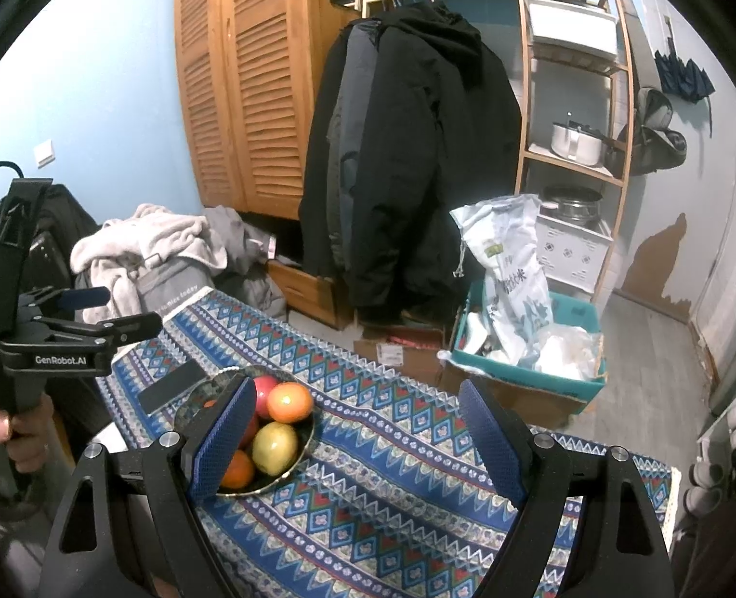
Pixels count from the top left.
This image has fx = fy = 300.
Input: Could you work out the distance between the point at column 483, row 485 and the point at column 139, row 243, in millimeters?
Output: 897 millimeters
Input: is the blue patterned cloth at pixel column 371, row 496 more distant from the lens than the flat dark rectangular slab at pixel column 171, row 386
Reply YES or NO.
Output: NO
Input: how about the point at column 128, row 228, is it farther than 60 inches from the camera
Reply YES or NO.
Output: NO
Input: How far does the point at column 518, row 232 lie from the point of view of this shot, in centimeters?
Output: 58.5 centimeters
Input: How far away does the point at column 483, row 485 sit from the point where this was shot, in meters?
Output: 0.338 meters
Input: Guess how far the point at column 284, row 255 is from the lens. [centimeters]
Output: 117.4 centimeters
